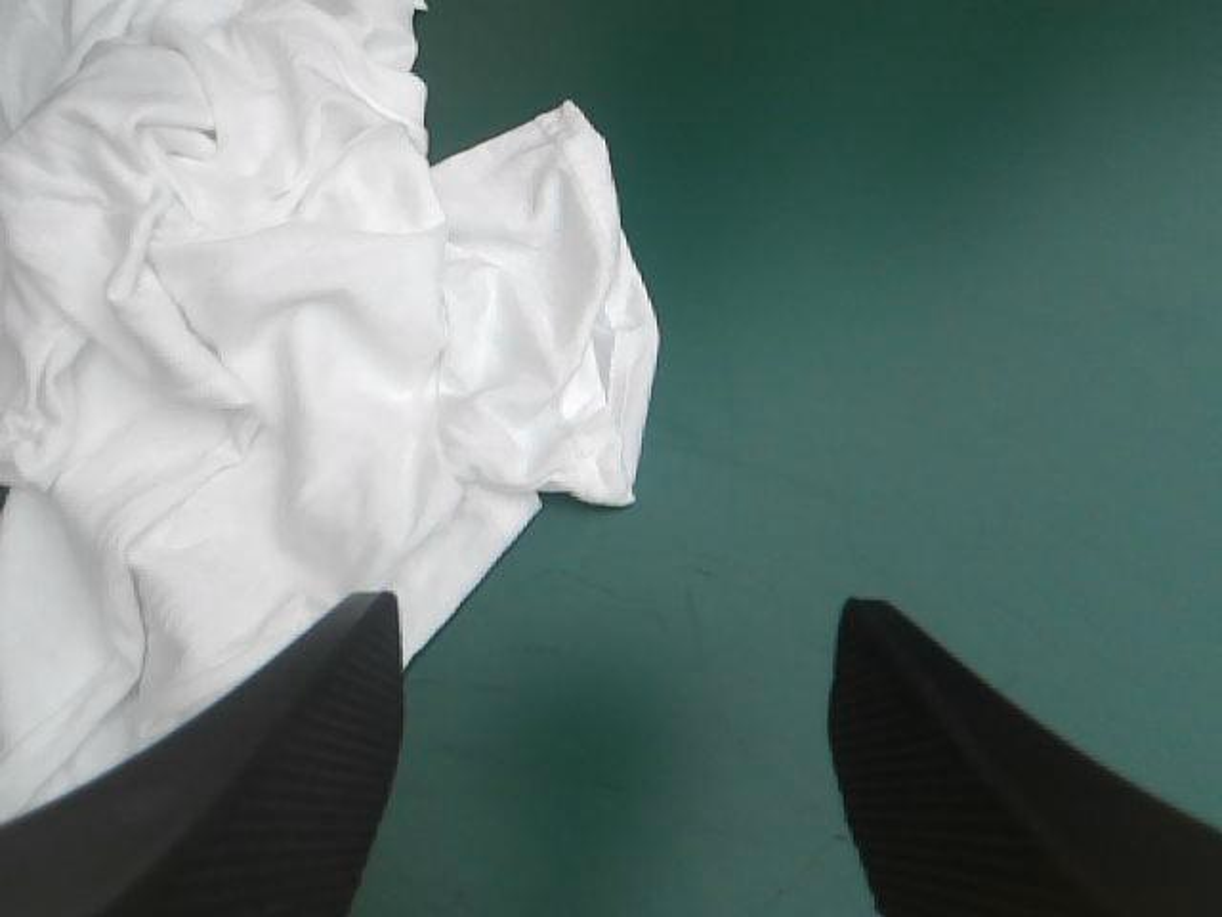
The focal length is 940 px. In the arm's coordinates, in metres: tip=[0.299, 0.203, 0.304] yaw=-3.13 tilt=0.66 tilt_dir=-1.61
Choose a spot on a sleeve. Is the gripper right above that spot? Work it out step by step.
Sleeve: pixel (548, 358)
Spot straight below the gripper: (579, 684)
Error right in the picture ≈ -0.015 m
Error up in the picture ≈ 0.117 m
Picture right, in the arm's axes = (cos(yaw), sin(yaw)) = (cos(-3.13), sin(-3.13)) = (-1.000, -0.012)
Picture up, in the arm's axes = (-sin(yaw), cos(yaw)) = (0.012, -1.000)
Move = error right × picture right + error up × picture up = -0.015 × (-1.000, -0.012) + 0.117 × (0.012, -1.000) = (0.016, -0.117) m
Goal = tip + move = (0.299, 0.203) + (0.016, -0.117) = (0.315, 0.086) m
Length of the move = √(0.016² + (-0.117)²) = 0.118 m
Lined up (within 0.02 m)? 0.118 ≥ 0.02, so no
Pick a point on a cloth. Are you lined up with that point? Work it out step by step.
Cloth: pixel (308, 358)
Spot straight below the gripper: (579, 684)
Error right in the picture ≈ -0.095 m
Error up in the picture ≈ 0.103 m
Picture right, in the arm's axes = (cos(yaw), sin(yaw)) = (cos(-3.13), sin(-3.13)) = (-1.000, -0.012)
Picture up, in the arm's axes = (-sin(yaw), cos(yaw)) = (0.012, -1.000)
Move = error right × picture right + error up × picture up = -0.095 × (-1.000, -0.012) + 0.103 × (0.012, -1.000) = (0.096, -0.102) m
Goal = tip + move = (0.299, 0.203) + (0.096, -0.102) = (0.395, 0.101) m
Length of the move = √(0.096² + (-0.102)²) = 0.140 m
Lined up (within 0.02 m)? 0.140 ≥ 0.02, so no
